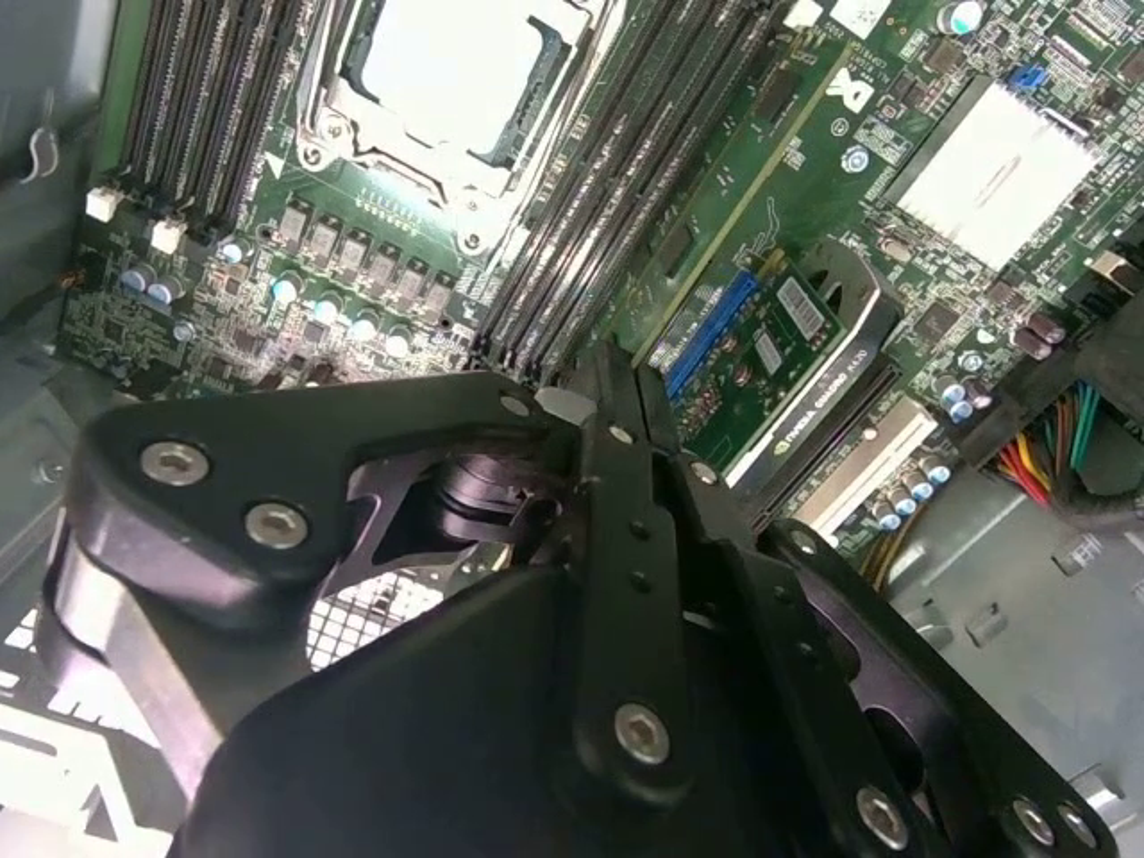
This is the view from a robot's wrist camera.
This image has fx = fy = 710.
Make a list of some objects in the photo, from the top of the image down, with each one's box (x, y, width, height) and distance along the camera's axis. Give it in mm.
1. green computer motherboard: [59, 0, 1085, 552], 232 mm
2. black RAM slot: [213, 0, 89, 231], 202 mm
3. black RAM slot: [157, 0, 56, 202], 211 mm
4. black RAM slot: [189, 0, 72, 213], 202 mm
5. black RAM slot: [177, 0, 55, 209], 220 mm
6. black RAM slot: [145, 0, 53, 200], 220 mm
7. black RAM slot: [184, 0, 68, 209], 222 mm
8. black RAM slot: [122, 2, 50, 168], 217 mm
9. black RAM slot: [130, 4, 52, 185], 204 mm
10. black RAM slot: [200, 4, 73, 210], 207 mm
11. colored wire bundle: [994, 383, 150, 148], 234 mm
12. colored wire bundle: [860, 502, 71, 91], 295 mm

